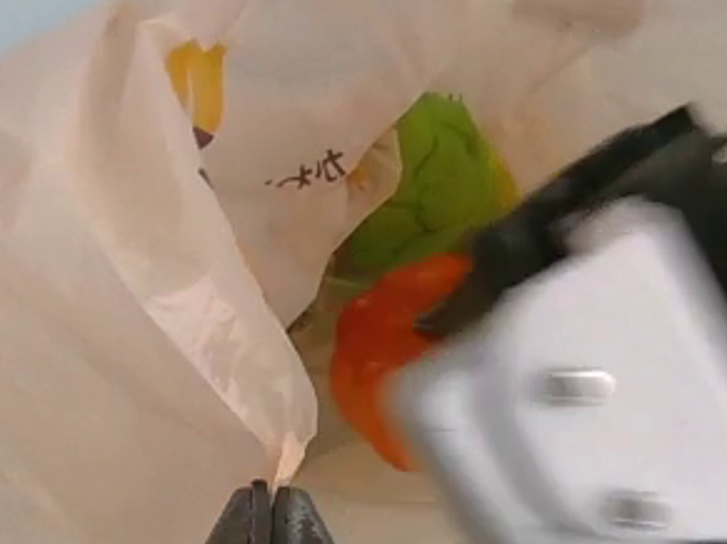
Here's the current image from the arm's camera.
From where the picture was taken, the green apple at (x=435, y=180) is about 0.36m away.
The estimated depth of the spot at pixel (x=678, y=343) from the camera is 0.14m.
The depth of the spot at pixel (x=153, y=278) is 0.17m.
